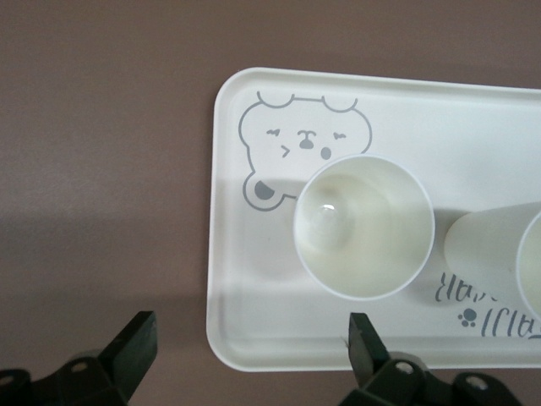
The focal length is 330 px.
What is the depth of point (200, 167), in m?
0.246
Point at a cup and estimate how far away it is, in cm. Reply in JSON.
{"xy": [363, 220], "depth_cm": 25.4}
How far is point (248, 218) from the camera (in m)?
0.246
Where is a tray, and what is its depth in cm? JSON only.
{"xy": [468, 139], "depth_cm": 26.3}
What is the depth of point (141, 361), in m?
0.135
